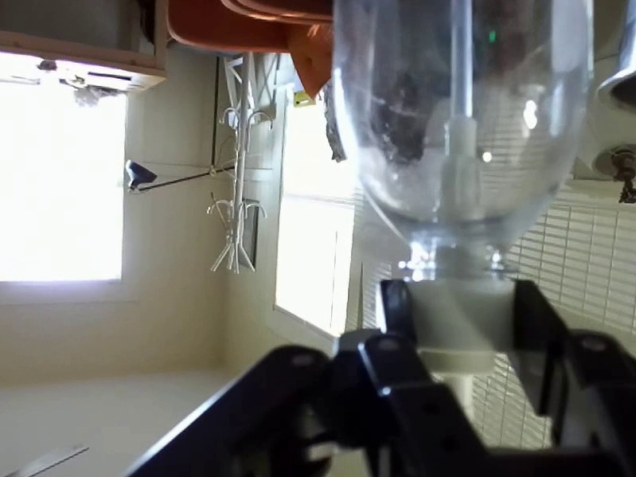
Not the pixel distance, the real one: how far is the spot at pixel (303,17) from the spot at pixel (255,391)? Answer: 2.05 metres
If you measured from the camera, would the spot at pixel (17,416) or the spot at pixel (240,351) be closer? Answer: the spot at pixel (17,416)
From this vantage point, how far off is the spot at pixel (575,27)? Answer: 0.14 metres
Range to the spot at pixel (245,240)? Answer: 3.82 metres
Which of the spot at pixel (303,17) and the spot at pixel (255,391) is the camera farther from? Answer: the spot at pixel (303,17)
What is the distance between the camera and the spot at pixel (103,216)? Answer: 4.03 metres
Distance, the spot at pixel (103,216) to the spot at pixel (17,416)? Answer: 1.35 metres
